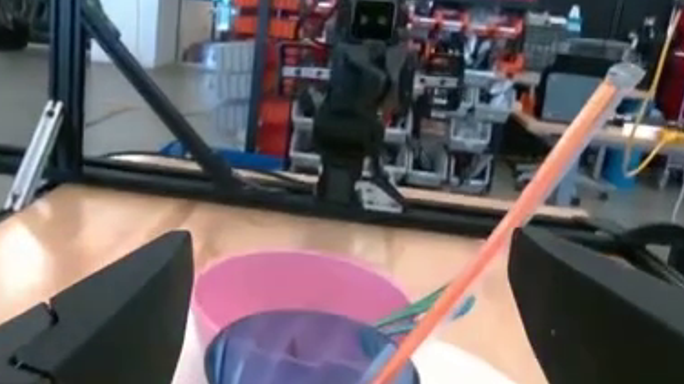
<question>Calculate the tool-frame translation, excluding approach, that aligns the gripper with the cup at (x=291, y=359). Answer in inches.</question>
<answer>0.4 inches to the left, then 5.4 inches down.</answer>
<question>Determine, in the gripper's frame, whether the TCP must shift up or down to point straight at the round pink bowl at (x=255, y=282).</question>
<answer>Down.</answer>
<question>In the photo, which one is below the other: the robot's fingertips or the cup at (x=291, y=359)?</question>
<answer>The cup at (x=291, y=359).</answer>
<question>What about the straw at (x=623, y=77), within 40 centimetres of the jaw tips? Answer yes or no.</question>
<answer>Yes.</answer>
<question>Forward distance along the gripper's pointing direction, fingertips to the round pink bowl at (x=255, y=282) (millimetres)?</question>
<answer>285 millimetres.</answer>
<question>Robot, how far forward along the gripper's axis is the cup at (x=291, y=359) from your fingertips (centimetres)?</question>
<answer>13.3 centimetres.</answer>
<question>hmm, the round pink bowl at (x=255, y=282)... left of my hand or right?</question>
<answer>Left.</answer>
